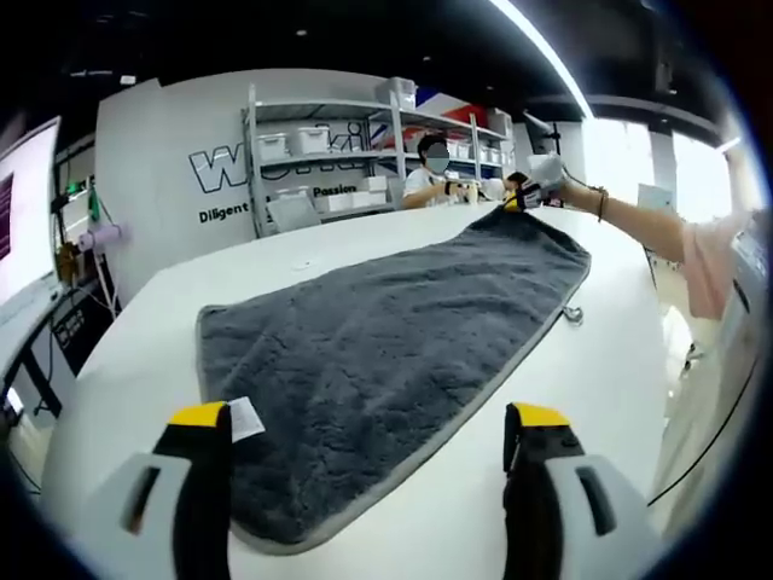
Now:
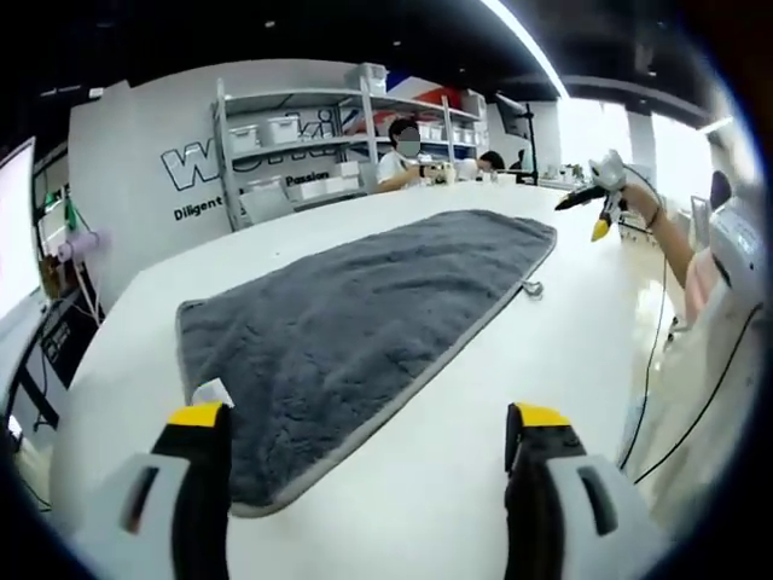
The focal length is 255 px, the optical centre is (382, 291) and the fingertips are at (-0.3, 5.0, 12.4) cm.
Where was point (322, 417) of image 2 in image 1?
[363, 448]
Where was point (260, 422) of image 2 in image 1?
[291, 449]
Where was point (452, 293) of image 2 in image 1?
[494, 315]
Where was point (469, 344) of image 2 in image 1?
[515, 372]
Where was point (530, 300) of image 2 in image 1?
[570, 326]
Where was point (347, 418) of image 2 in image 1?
[391, 450]
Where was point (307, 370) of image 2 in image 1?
[347, 393]
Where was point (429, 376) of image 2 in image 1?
[477, 404]
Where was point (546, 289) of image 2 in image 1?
[586, 315]
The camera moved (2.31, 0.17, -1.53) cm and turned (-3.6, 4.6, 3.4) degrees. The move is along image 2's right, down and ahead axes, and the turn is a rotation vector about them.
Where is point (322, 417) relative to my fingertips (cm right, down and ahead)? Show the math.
Match in image 1: (363, 448)
Lens distortion: too large to triangulate
Depth by eye ≈ 15.1 cm
Right of the camera ≈ -4.0 cm
Down from the camera ≈ 8.4 cm
From the fingertips = (right, down, depth) − fingertips = (-4.0, 8.4, 15.1) − (-0.3, 5.0, 12.4) = (-3.7, 3.4, 2.7) cm
Between the fingers? no
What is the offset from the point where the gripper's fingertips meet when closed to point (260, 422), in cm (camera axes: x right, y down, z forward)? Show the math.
Match in image 1: (291, 449)
Lens distortion: too large to triangulate
Depth by eye ≈ 14.5 cm
Right of the camera ≈ -8.5 cm
Down from the camera ≈ 9.1 cm
From the fingertips = (right, down, depth) − fingertips = (-8.5, 9.1, 14.5) − (-0.3, 5.0, 12.4) = (-8.2, 4.1, 2.1) cm
Between the fingers? no
